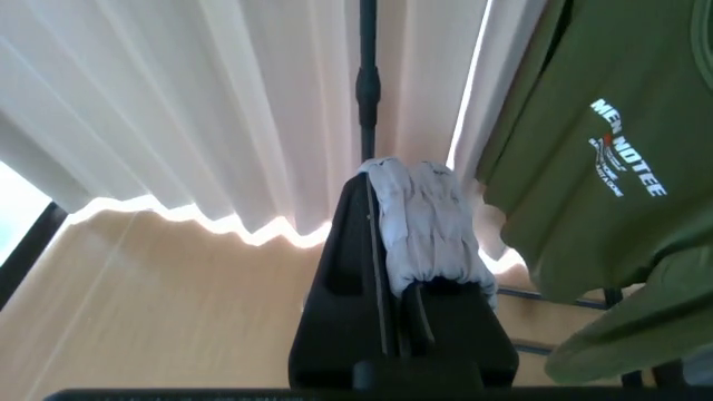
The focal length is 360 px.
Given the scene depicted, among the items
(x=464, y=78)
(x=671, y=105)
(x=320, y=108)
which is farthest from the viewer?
(x=320, y=108)

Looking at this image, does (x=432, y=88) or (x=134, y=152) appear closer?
(x=432, y=88)

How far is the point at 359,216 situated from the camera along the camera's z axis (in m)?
0.094

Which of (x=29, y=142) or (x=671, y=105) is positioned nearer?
(x=671, y=105)

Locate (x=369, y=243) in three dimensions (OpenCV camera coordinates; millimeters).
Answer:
(4, 10, 85)

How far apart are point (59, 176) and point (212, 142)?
76.5 centimetres

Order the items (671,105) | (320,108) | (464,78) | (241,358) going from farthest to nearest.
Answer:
(241,358) > (320,108) > (464,78) > (671,105)

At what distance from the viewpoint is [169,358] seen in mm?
1132

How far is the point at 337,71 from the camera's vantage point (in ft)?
2.301

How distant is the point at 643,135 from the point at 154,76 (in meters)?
0.870

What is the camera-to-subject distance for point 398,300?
0.079 m

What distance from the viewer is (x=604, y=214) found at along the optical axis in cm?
51.1

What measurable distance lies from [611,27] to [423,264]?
1.668 ft

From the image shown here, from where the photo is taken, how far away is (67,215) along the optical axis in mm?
1452

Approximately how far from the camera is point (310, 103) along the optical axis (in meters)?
0.811

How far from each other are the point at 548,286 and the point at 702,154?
1.292 ft

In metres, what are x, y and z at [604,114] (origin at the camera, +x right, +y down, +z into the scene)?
(0.330, -0.112, 0.468)

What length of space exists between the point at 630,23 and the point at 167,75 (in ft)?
2.634

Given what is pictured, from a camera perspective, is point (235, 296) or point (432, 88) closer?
point (432, 88)

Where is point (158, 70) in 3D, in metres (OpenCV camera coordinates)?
(-0.407, -0.274, 0.767)

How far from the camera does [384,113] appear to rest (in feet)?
2.595

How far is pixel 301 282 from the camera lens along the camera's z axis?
1.236m

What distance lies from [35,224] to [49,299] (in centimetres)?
32.5
